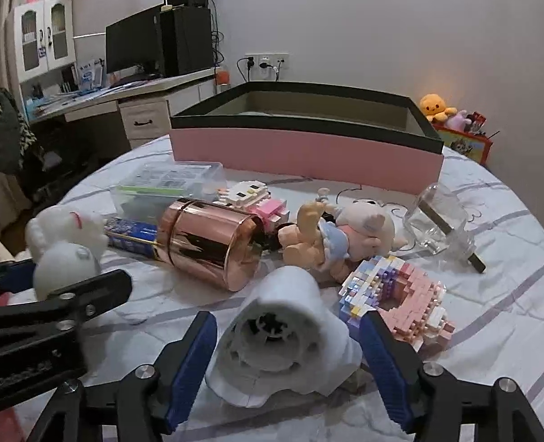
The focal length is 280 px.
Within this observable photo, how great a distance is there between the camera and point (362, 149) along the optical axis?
22.8 cm

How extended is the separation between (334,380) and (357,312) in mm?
34

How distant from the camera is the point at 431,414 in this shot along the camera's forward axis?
0.048m

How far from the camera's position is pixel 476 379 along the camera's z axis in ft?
0.299

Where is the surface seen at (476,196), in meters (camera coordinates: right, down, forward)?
(0.209, -0.031, 0.229)

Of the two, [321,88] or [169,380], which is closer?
[169,380]

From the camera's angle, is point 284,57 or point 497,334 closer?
point 497,334

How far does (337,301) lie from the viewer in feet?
0.465

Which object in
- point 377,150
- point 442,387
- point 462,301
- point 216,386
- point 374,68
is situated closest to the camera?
point 442,387

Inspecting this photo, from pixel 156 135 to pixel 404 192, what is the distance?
1147 mm

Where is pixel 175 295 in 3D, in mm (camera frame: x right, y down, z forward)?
(-55, 41, 148)

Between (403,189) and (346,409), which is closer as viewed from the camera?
(346,409)

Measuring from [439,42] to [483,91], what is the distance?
1.076 ft

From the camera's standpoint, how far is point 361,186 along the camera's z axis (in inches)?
9.60

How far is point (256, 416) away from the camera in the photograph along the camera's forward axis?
0.303ft

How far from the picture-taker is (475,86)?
96.7 centimetres

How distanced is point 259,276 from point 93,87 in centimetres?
225.8

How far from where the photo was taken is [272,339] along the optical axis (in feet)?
0.329

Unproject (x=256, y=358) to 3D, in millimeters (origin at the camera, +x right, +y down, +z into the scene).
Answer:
(-6, 52, 96)

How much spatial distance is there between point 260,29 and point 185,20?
1.278 ft

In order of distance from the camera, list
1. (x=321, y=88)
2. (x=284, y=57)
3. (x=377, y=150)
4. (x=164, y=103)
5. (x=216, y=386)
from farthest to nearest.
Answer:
(x=284, y=57)
(x=164, y=103)
(x=321, y=88)
(x=377, y=150)
(x=216, y=386)

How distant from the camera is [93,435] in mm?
48

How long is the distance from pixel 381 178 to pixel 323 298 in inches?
5.60
